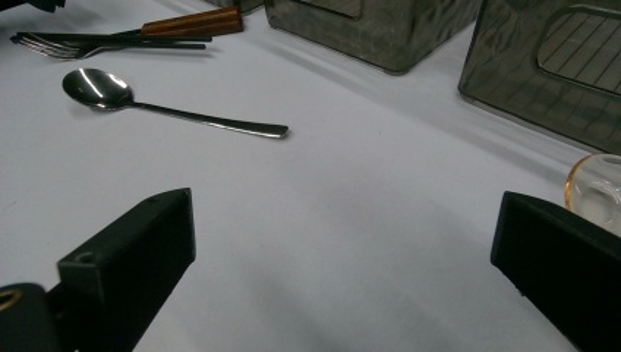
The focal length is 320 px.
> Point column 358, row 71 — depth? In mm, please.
230 mm.
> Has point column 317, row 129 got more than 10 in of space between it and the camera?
Nope.
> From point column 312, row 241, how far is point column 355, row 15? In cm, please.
15.7 cm.
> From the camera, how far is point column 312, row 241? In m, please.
0.147 m.
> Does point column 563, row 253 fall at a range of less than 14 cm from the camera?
Yep.
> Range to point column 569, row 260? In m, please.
0.063 m.
